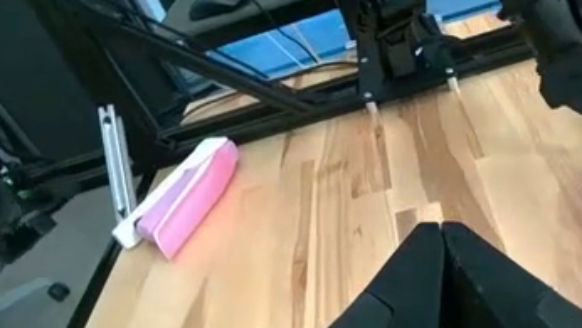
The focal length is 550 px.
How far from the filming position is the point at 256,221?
1.942 feet

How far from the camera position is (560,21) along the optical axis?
0.39 metres

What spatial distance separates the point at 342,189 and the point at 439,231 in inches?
19.05

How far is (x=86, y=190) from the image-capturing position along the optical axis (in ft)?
2.67

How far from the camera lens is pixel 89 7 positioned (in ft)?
2.15

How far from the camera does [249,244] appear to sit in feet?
1.85

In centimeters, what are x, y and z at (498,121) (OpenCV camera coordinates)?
(22.7, -4.6, 56.4)

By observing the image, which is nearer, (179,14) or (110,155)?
(110,155)

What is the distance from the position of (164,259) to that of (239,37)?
21.89 inches

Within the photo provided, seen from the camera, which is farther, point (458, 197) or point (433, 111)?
point (433, 111)

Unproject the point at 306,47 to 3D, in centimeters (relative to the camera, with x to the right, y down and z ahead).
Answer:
(3.4, -22.1, 103.8)

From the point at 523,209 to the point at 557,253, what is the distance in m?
0.06

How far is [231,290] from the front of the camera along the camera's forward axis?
0.52 meters

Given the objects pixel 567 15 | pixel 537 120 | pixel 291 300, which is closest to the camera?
pixel 567 15

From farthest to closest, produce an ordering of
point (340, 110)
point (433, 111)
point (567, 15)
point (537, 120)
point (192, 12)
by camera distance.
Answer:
1. point (192, 12)
2. point (340, 110)
3. point (433, 111)
4. point (537, 120)
5. point (567, 15)

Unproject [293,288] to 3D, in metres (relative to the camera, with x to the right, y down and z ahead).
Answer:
(0.004, 0.110, 0.491)

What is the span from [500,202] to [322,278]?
6.82 inches

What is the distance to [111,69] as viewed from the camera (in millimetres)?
698

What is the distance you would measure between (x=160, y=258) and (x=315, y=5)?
1.964ft

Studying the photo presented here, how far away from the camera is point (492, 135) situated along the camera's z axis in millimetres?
550

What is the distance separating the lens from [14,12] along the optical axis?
9.264 feet

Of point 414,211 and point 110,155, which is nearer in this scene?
point 414,211

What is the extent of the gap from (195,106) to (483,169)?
1.664 ft
